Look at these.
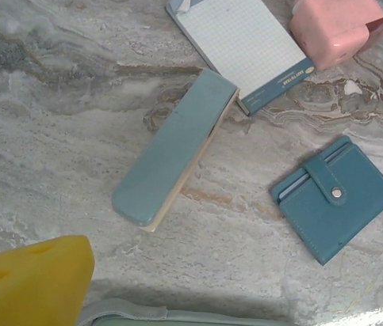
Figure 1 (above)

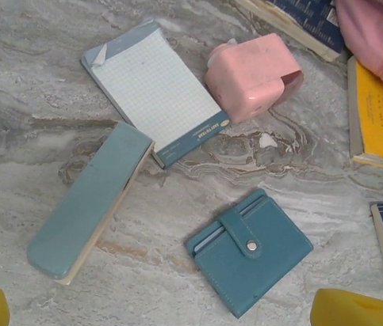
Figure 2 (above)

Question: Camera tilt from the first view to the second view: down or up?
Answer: up

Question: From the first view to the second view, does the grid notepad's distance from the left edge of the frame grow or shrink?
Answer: shrink

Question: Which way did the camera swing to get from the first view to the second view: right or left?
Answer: right

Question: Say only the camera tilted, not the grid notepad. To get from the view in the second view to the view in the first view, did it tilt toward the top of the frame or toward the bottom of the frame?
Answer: toward the bottom of the frame

